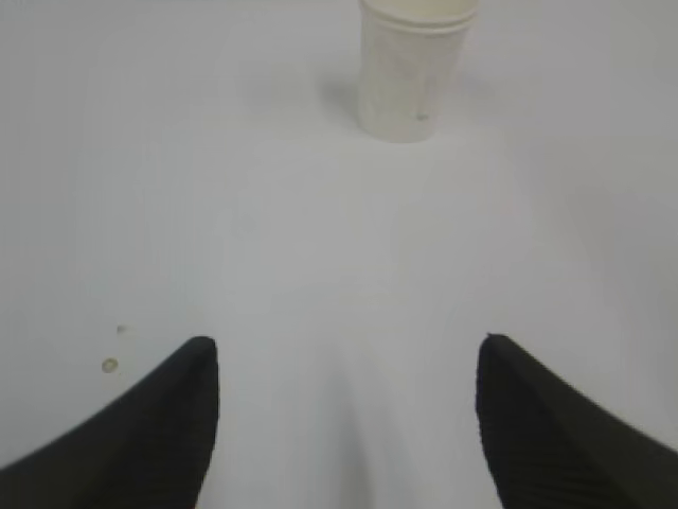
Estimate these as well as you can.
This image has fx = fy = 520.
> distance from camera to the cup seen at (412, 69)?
~30.7 centimeters
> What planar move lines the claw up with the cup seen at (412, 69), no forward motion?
Right by 3.9 centimeters, up by 5.5 centimeters
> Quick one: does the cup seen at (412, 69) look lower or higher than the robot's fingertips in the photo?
Higher
